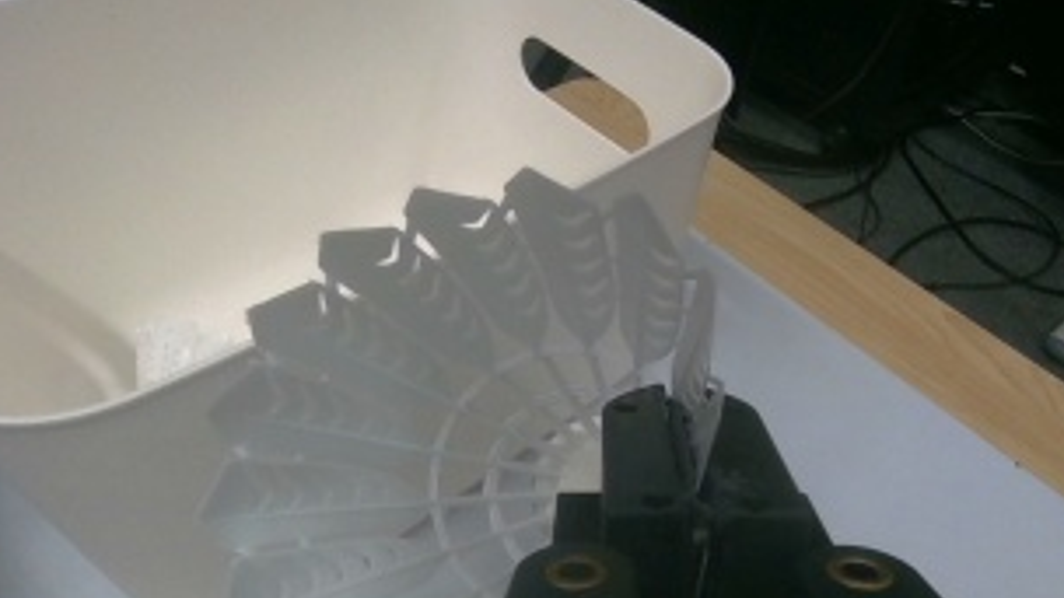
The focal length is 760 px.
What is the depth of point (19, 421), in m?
0.15
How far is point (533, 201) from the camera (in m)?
0.14
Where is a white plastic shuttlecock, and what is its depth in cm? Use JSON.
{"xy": [404, 421], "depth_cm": 16.0}
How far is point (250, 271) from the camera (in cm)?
36.8
